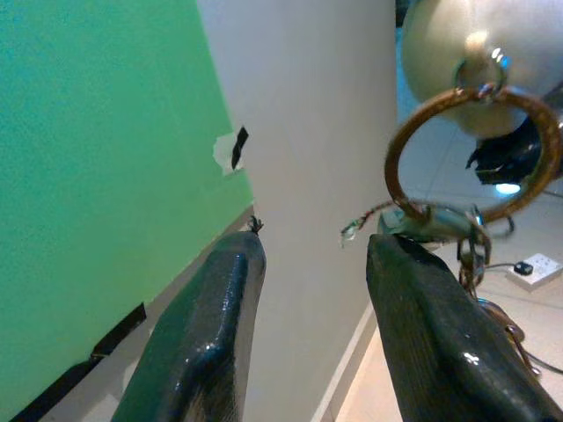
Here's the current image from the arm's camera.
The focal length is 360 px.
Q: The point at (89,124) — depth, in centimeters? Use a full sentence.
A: The point at (89,124) has a depth from the camera of 28.5 centimeters.
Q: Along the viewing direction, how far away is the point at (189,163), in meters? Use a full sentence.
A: The distance between the lens and the point at (189,163) is 0.377 meters.
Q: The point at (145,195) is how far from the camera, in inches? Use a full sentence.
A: The point at (145,195) has a depth from the camera of 13.2 inches.
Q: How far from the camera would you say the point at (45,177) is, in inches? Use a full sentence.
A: The point at (45,177) sits 10.3 inches from the camera.
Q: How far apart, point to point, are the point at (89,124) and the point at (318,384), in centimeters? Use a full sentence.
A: Between the point at (89,124) and the point at (318,384), the distance is 70.5 centimeters.
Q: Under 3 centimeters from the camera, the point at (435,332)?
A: no
